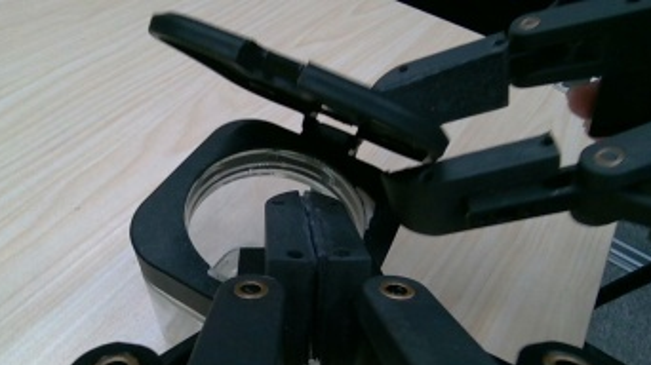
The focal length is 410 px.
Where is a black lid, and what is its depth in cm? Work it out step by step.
Position in the image: (398, 128)
Edge pixels: (150, 22), (443, 146)
Span in pixels = √((443 - 150)² + (146 - 22)²) = 318 px
Physical span ≈ 8.7 cm
Depth = focal length × physical span / span in pixels = 410 × 8.7 / 318 = 11.2 cm
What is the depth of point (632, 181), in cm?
8.7
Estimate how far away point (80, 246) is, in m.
0.212
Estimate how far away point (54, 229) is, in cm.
21.7
